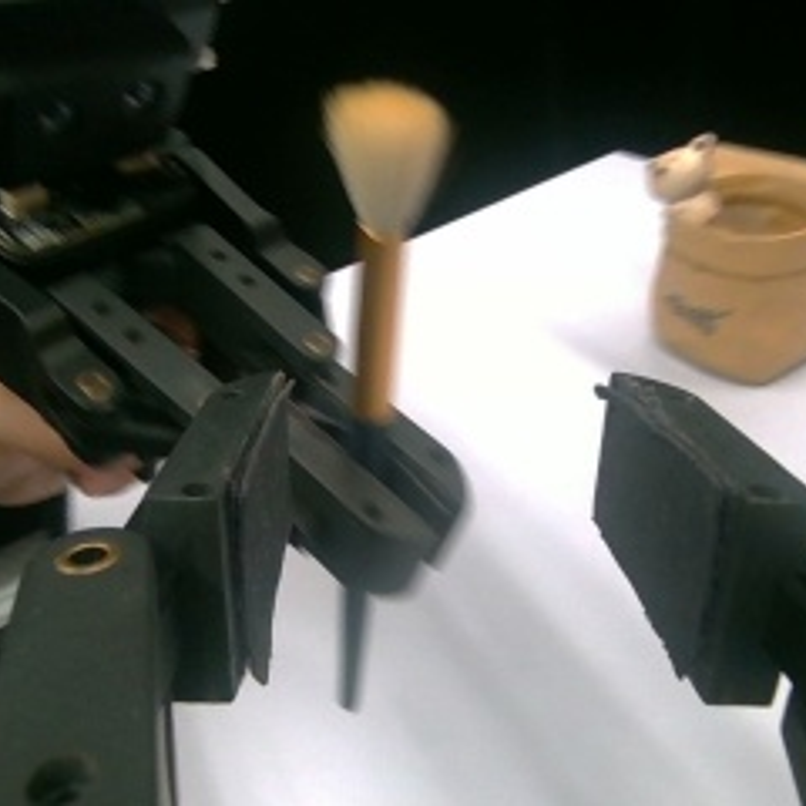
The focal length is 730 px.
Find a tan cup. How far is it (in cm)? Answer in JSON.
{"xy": [747, 277], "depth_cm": 31.3}
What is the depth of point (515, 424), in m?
0.356
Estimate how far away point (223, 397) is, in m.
0.091
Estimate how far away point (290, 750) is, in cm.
24.4
